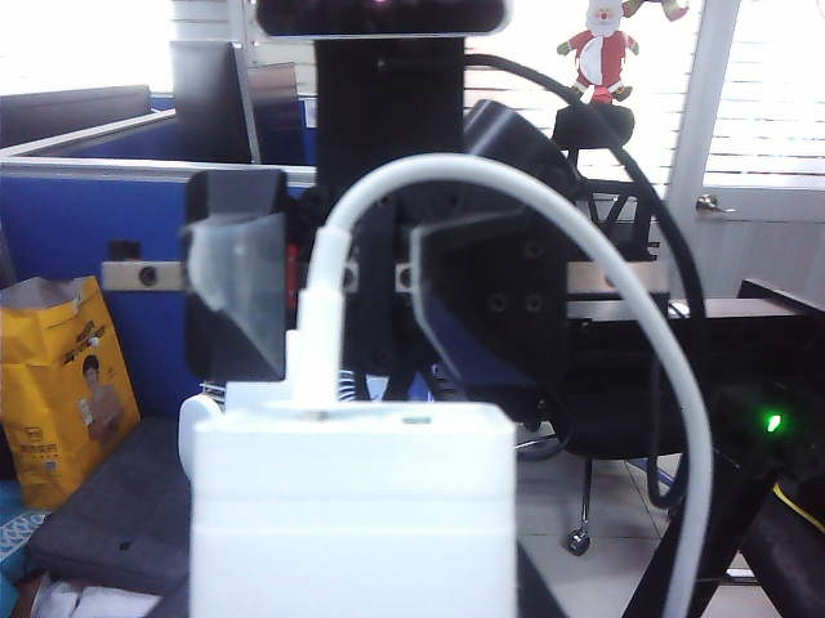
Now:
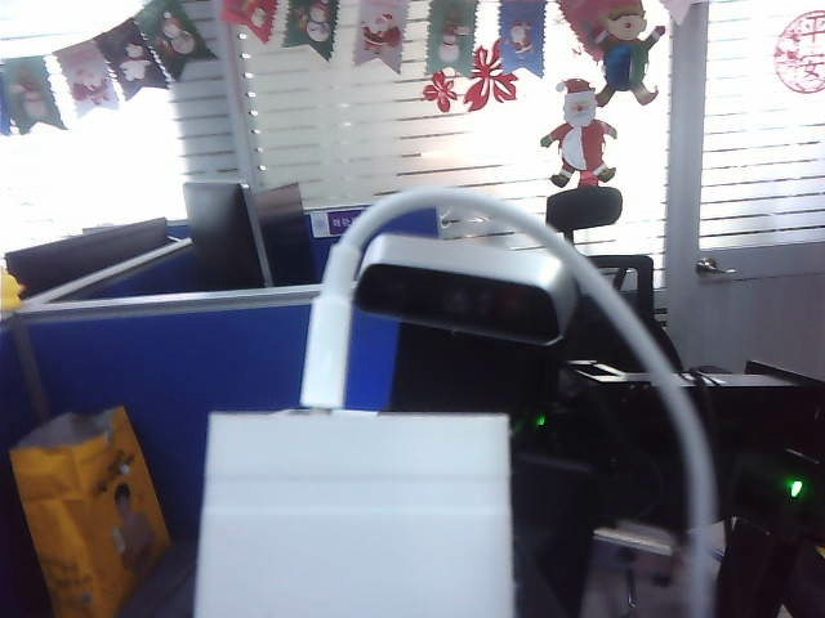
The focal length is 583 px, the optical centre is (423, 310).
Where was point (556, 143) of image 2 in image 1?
[574, 52]
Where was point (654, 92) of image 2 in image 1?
[684, 7]
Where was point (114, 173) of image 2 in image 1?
[94, 32]
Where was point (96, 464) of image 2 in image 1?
[63, 332]
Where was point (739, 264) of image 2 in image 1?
[740, 204]
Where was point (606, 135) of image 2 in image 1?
[627, 50]
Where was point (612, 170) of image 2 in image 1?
[628, 89]
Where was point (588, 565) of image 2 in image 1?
moved
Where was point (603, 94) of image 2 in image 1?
[631, 3]
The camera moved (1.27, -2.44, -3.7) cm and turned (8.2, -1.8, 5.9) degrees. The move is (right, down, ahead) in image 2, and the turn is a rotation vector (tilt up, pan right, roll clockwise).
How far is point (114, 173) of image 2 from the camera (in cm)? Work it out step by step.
Match in image 1: (94, 32)
Lens distortion: small
With the camera's turn undone = (94, 32) rotated by (-8.2, 1.8, -5.9) degrees = (113, 163)
Parallax in y = 163 - 173 = -10 px
Pixels from centre = 163 - 310 = -147 px
Depth = (focal length · move down - pixels from centre · move ahead) / parallax = (583 · (-2.44) - (-147) · (-3.7)) / (-10) = (-1422.52 - 543.9) / (-10) = -1966.42 / (-10) = 196.6 cm
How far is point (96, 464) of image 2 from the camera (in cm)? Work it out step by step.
Match in image 1: (63, 332)
Lens distortion: small
With the camera's turn undone = (63, 332) rotated by (-8.2, 1.8, -5.9) degrees = (89, 452)
Parallax in y = 452 - 464 = -12 px
Pixels from centre = 452 - 310 = 142 px
Depth = (focal length · move down - pixels from centre · move ahead) / parallax = (583 · (-2.44) - 142 · (-3.7)) / (-12) = (-1422.52 - (-525.4)) / (-12) = -897.12 / (-12) = 74.8 cm
